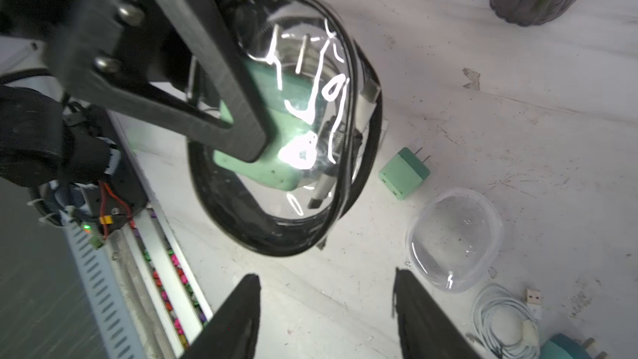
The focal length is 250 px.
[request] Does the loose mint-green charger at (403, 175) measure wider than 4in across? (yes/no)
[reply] No
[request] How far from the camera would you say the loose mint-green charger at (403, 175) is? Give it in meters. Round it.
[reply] Approximately 0.29m
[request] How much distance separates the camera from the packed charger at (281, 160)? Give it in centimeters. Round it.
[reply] Approximately 10cm
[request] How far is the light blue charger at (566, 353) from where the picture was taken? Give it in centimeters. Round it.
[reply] Approximately 23cm
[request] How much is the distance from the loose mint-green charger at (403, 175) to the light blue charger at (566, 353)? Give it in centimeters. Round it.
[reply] Approximately 21cm
